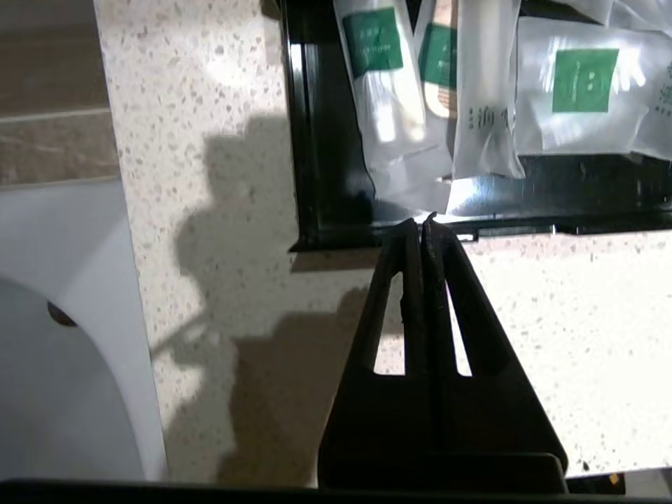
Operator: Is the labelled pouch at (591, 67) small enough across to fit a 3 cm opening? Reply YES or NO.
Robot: NO
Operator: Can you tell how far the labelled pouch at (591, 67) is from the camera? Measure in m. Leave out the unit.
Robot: 0.222
